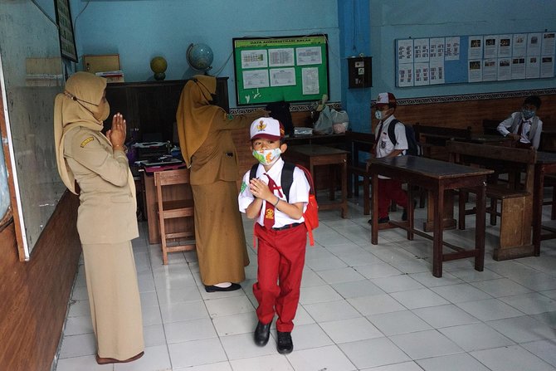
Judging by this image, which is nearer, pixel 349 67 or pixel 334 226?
pixel 334 226

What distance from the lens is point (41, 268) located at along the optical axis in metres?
2.76

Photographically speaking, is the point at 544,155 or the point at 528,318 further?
the point at 544,155

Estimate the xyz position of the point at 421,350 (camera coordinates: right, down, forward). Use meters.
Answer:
(0.79, 0.91, 2.97)

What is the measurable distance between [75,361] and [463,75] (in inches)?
260

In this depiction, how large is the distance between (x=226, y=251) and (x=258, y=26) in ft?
12.8

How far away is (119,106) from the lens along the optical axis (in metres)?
6.24

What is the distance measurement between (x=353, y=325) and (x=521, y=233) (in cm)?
198

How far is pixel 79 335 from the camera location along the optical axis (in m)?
3.34

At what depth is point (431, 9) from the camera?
756 cm

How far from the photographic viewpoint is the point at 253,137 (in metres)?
2.82

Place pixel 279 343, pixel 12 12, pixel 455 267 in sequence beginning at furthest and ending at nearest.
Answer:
pixel 455 267
pixel 279 343
pixel 12 12

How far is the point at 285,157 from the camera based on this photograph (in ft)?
22.0

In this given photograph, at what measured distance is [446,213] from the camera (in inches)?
212

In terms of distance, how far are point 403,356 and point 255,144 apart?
1.39 m

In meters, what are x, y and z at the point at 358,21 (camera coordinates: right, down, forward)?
(1.04, -2.14, 7.07)

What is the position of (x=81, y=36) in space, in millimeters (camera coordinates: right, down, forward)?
(-2315, -1752, 6391)

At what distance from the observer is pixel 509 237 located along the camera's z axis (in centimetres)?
445

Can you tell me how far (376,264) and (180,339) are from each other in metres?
1.86

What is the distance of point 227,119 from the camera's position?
3836 millimetres

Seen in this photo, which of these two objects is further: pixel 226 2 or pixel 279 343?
pixel 226 2

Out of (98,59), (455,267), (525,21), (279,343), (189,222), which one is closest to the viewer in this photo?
(279,343)

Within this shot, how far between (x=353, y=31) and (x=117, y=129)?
197 inches
